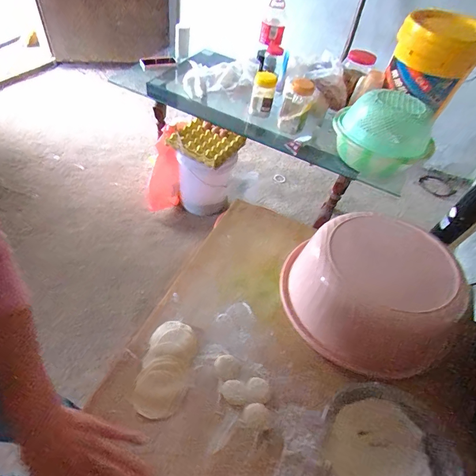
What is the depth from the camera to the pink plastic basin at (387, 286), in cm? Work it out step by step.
Edges: (279, 293), (470, 293)
Real span across the line of sight ~ 34.9 cm
Span in pixels = 470 - 279 = 191 px
Focal length ~ 320 px
Distance from the camera = focal length * real span / span in pixels = 320 * 34.9 / 191 = 58.5 cm
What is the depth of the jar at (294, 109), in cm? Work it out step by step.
Edges: (304, 77), (288, 134)
Real span across the line of sight ~ 22.9 cm
Span in pixels = sqrt((304 - 288)**2 + (134 - 77)**2) = 59 px
Distance from the camera = focal length * real span / span in pixels = 320 * 22.9 / 59 = 124.2 cm
